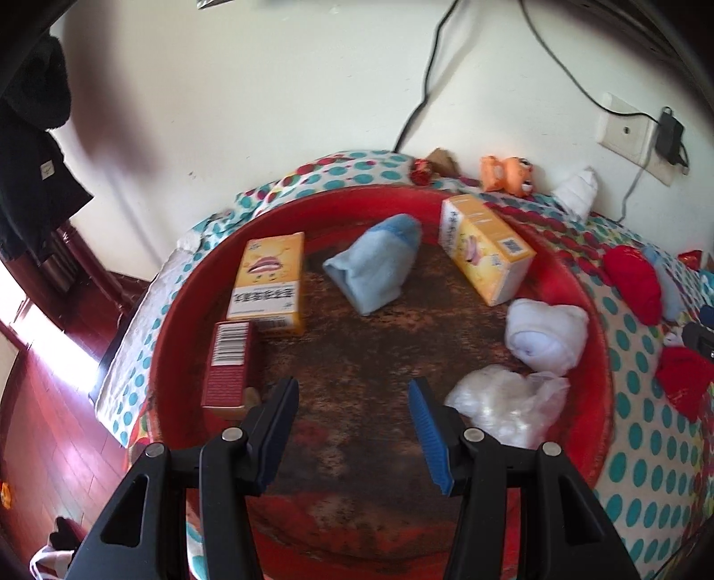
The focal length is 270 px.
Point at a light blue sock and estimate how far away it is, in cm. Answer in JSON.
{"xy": [370, 272], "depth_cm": 18.8}
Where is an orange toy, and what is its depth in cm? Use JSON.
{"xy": [512, 174], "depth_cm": 28.0}
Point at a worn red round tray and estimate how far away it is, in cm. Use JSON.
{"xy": [338, 514], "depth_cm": 12.3}
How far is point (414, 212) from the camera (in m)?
0.263
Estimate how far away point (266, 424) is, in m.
0.080
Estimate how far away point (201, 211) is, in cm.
56.6
